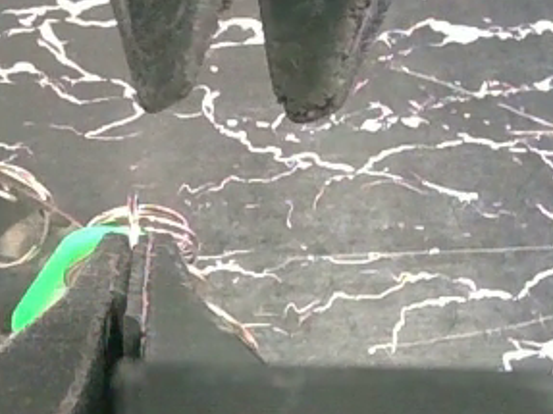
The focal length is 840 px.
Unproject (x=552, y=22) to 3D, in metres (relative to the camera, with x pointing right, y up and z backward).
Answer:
(0.151, 0.103, -0.475)

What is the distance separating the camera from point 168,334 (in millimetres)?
97

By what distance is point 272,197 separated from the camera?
0.39 m

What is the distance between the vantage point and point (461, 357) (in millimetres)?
372

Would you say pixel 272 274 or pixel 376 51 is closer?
pixel 272 274

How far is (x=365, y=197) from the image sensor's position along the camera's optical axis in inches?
15.61

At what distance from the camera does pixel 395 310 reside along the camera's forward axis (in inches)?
14.73

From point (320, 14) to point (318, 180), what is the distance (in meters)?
0.23

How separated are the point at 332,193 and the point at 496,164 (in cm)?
8.8

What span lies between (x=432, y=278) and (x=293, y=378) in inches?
14.04

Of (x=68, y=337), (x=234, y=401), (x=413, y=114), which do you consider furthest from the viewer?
(x=413, y=114)

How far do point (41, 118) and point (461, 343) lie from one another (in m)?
0.21

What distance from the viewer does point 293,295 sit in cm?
36.6

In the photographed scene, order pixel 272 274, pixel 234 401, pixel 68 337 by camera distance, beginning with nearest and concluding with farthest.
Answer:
1. pixel 234 401
2. pixel 68 337
3. pixel 272 274

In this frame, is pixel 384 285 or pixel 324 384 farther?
pixel 384 285

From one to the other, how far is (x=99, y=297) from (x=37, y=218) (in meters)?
0.26

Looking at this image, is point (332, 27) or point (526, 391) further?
point (332, 27)

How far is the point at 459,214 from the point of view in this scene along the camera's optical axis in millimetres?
405

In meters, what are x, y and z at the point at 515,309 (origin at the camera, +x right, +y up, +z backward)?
(0.105, -0.045, -0.389)

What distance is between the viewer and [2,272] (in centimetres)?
33.8

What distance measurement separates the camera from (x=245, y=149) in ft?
1.29

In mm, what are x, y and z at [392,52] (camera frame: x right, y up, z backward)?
(59, 80, -440)

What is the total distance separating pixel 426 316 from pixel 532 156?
110 millimetres
